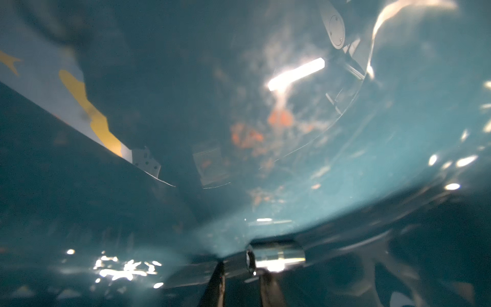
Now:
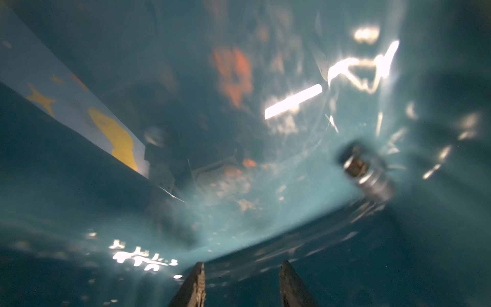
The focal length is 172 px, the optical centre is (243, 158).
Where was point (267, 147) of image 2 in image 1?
moved
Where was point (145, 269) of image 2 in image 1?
[113, 279]
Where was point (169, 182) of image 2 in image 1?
moved
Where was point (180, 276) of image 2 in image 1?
[164, 283]
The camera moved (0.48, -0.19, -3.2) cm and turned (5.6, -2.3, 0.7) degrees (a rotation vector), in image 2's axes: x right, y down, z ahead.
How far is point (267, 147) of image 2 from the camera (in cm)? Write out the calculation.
Same point in image 1: it moved, so can't triangulate
Depth by eye ≈ 6.4 cm
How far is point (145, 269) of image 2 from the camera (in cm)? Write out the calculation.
Same point in image 1: (113, 279)
Lens distortion: small, but non-square pixels can throw off triangulation
Depth by eye ≈ 11.2 cm
